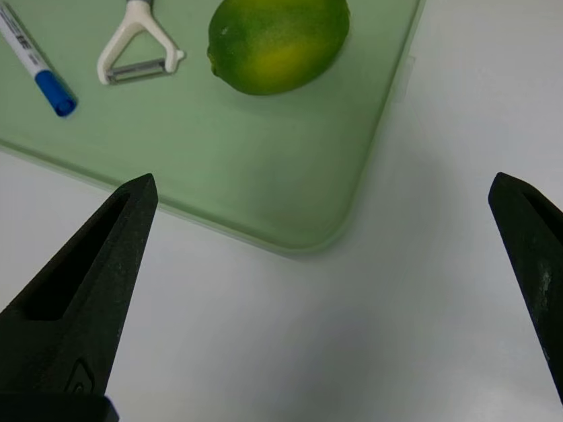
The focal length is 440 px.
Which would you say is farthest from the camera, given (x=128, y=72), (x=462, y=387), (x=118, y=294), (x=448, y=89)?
(x=128, y=72)

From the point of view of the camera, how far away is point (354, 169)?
26.5 centimetres

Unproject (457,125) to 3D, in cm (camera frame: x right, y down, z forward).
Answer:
(10.2, -5.0, 25.3)

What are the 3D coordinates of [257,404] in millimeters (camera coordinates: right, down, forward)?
(-14, 116, 260)

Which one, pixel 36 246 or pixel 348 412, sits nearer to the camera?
pixel 348 412

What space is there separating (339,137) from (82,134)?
7.81 inches

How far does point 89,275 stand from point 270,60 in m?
0.184

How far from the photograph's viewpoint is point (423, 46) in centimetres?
26.7

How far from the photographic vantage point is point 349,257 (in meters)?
0.259

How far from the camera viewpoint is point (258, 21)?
0.231 m

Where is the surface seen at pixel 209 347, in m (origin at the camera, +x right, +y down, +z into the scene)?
(-0.045, 0.086, 0.276)

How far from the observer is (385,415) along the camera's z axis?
0.238 meters

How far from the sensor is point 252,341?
26.8 cm

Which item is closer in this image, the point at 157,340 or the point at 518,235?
the point at 518,235

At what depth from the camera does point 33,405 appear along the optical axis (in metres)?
0.056

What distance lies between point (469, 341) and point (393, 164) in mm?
107

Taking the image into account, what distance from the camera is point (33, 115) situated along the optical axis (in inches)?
13.84

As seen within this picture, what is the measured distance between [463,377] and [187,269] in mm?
177

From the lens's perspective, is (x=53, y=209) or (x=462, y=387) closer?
(x=462, y=387)

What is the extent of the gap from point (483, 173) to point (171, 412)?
0.238 metres

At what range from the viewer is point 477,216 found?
241 millimetres

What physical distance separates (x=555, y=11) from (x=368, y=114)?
120 millimetres

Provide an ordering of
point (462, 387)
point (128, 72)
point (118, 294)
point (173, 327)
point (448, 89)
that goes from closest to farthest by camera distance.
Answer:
point (118, 294)
point (462, 387)
point (448, 89)
point (173, 327)
point (128, 72)
